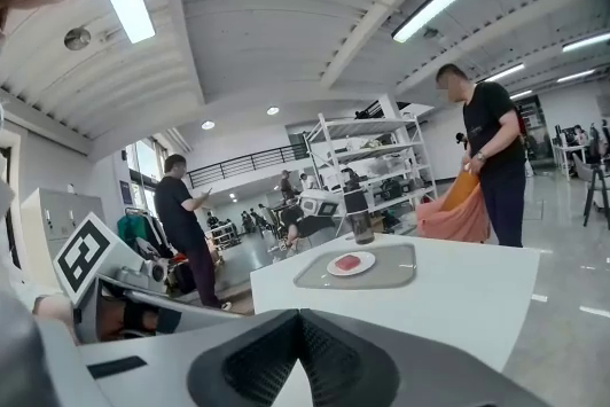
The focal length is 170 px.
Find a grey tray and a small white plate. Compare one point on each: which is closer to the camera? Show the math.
Grey tray: at (392, 271), depth ≈ 41.6 cm
Small white plate: at (367, 258), depth ≈ 52.9 cm
Depths: 41.6 < 52.9
Closer to the camera: grey tray
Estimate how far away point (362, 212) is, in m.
0.659
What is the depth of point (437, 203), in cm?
146.8
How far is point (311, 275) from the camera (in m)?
0.562
